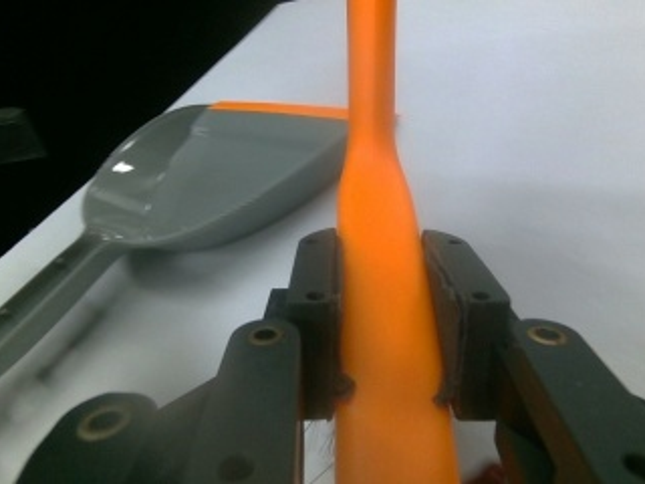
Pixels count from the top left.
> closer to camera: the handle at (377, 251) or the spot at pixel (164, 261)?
The closer one is the handle at (377, 251).
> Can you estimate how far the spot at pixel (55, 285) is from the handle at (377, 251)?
~0.187 metres
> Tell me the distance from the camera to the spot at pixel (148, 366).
0.207 metres from the camera.
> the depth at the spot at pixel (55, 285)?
Its depth is about 0.213 metres.
